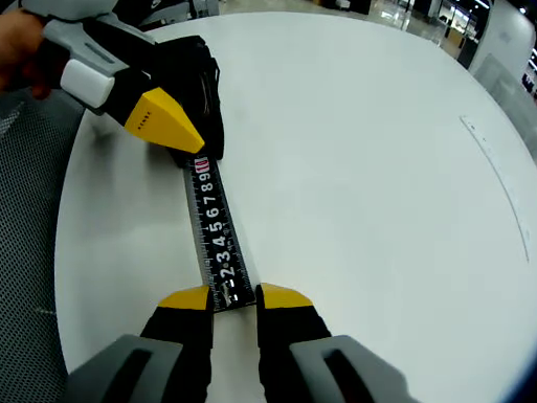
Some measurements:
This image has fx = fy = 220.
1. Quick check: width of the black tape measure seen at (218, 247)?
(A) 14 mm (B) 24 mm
(B)
